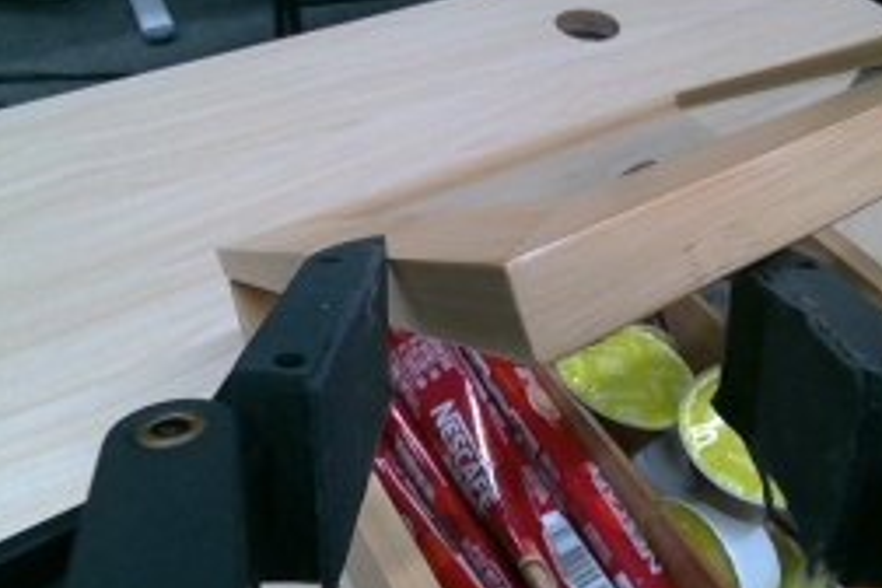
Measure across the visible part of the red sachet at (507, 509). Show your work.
Actual size ≈ 2.2 cm
Opposite edges: (485, 523), (545, 486)
Size in pixels = √((545 - 485)² + (523 - 486)²) = 70 px
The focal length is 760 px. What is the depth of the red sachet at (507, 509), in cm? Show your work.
Distance from the camera = focal length · actual size / size in pixels = 760 · 2.2 / 70 = 23.9 cm
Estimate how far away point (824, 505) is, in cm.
7.8
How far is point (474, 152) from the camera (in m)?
0.46
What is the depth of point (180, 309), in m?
0.36
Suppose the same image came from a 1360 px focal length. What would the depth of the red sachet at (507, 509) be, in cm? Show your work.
Distance from the camera = focal length · actual size / size in pixels = 1360 · 2.2 / 70 = 42.7 cm
